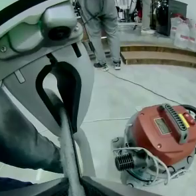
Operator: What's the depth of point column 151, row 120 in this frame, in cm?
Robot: 33.3cm.
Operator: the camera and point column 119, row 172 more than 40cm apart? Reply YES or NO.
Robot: YES.
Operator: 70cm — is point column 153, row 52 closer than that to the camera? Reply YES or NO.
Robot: NO.
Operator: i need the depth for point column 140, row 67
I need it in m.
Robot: 1.592m.
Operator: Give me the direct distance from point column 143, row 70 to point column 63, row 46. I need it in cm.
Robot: 163.7cm.
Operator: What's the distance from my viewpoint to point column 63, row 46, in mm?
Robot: 104mm.
